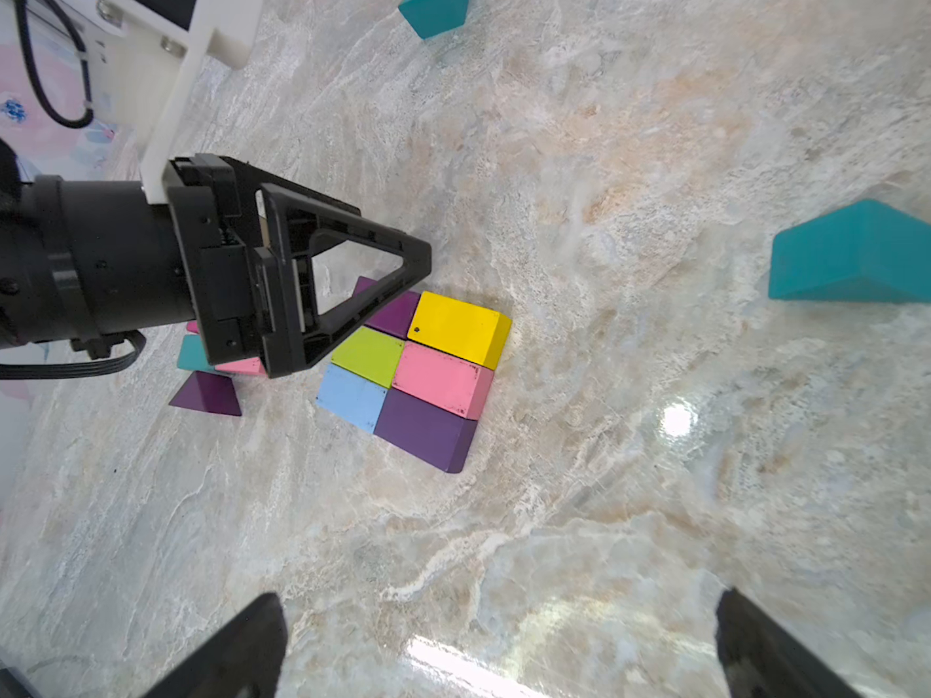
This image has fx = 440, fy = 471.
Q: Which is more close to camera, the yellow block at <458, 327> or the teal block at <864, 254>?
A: the teal block
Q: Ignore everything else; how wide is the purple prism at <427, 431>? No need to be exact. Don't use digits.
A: three centimetres
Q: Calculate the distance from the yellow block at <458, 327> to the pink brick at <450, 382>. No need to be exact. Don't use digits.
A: three centimetres
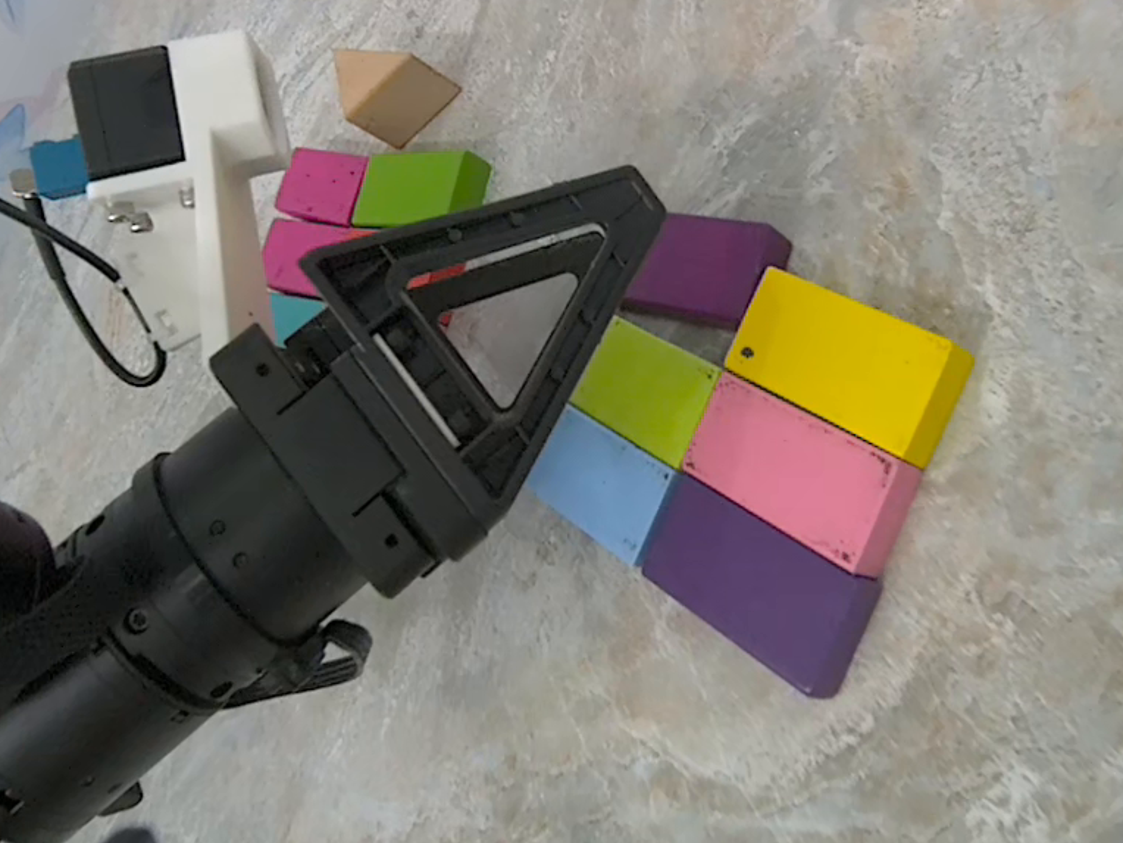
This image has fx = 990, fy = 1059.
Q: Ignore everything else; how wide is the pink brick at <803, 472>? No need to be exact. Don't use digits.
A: three centimetres
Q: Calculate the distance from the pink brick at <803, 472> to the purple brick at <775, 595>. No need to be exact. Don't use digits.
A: three centimetres
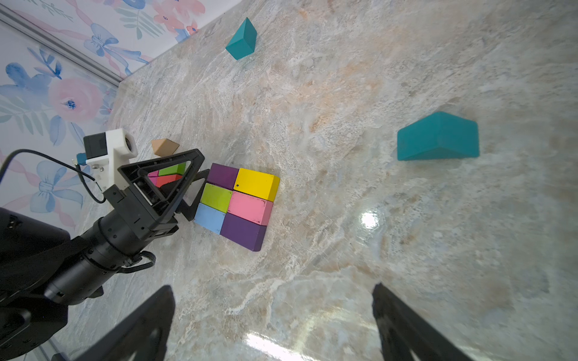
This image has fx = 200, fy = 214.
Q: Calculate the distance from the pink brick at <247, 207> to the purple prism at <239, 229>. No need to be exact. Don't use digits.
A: three centimetres
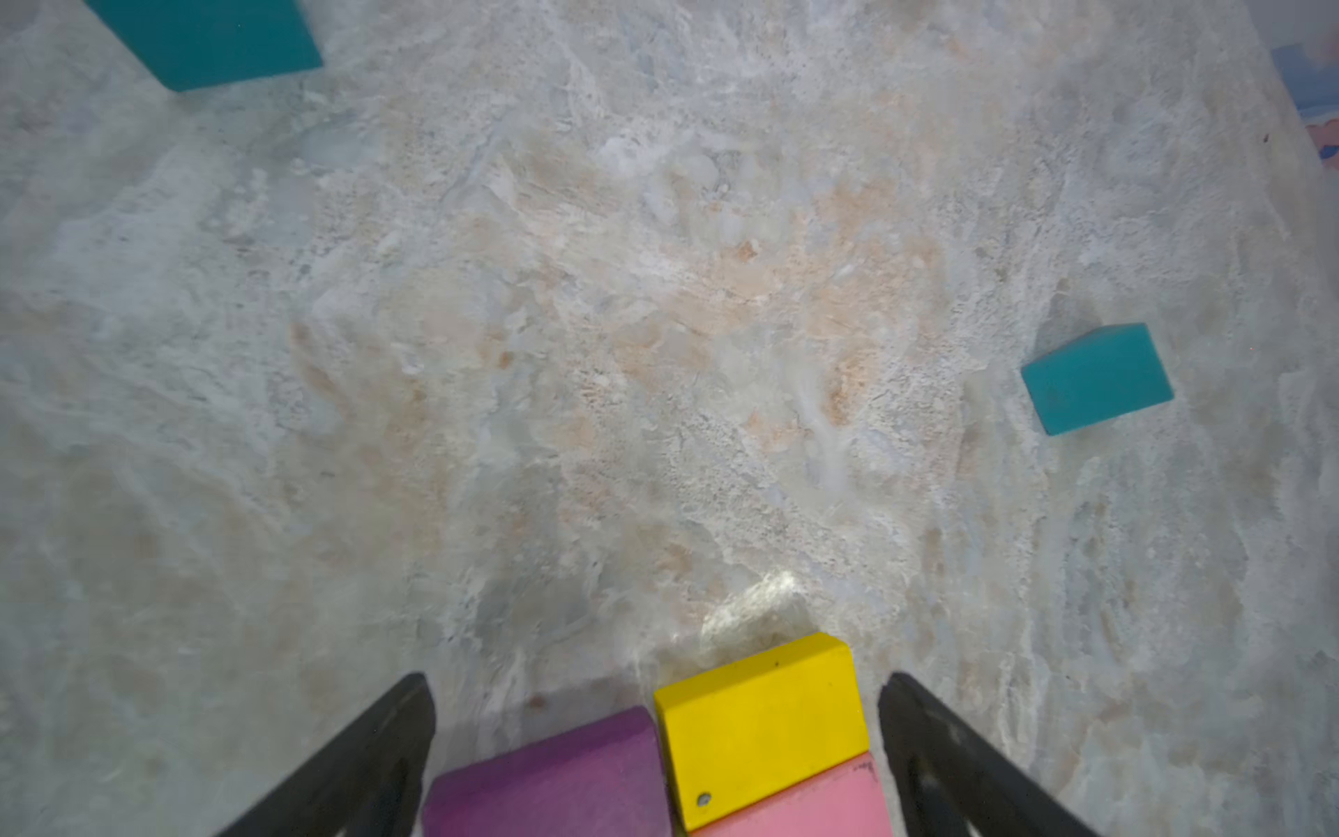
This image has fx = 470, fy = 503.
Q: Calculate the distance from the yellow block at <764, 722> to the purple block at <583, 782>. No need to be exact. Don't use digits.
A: five centimetres
